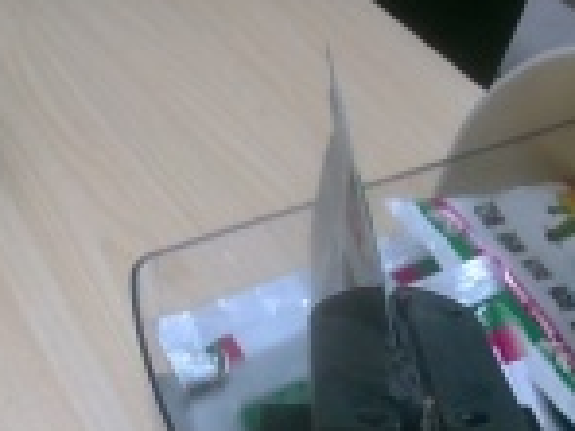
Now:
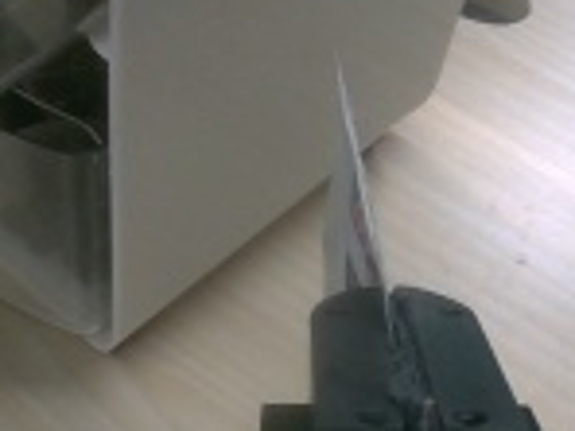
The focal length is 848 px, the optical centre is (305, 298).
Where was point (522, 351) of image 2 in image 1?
out of view
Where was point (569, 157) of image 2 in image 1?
out of view
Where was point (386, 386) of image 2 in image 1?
on the gripper
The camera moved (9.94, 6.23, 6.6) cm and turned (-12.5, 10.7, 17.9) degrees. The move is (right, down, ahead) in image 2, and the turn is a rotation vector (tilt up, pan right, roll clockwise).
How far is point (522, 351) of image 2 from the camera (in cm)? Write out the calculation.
Match in image 1: out of view, so can't triangulate
Depth ≈ 25.4 cm
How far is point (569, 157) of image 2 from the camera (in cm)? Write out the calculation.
Match in image 1: out of view, so can't triangulate
Depth ≈ 32.0 cm
